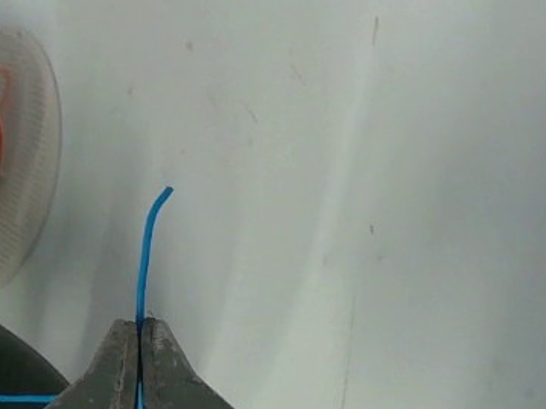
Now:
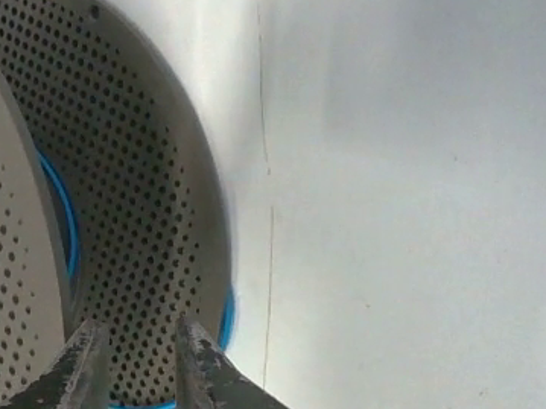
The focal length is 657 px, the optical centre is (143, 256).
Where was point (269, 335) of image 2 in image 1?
out of view
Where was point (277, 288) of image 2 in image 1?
out of view
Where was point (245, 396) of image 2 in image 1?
on the gripper
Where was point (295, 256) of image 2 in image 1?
out of view
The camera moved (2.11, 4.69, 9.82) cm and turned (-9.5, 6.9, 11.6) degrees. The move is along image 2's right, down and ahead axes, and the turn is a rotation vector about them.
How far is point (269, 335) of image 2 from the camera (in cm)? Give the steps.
Match in image 1: out of view, so can't triangulate
Depth ≈ 19.3 cm
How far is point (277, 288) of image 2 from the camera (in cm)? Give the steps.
Match in image 1: out of view, so can't triangulate
Depth ≈ 18.8 cm
